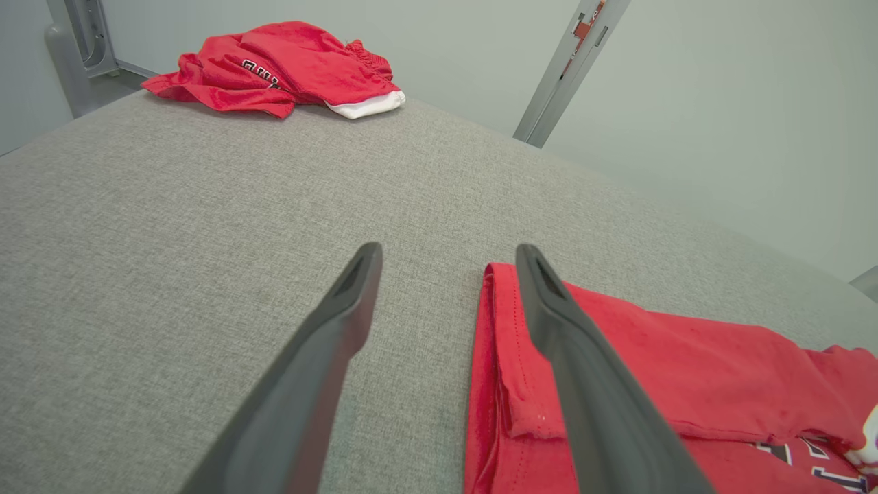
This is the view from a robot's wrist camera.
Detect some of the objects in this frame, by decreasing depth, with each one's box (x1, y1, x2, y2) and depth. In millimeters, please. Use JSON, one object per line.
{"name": "red folded shirt", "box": [142, 21, 405, 119], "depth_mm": 298}
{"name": "red folded shirt", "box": [464, 263, 878, 494], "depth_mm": 201}

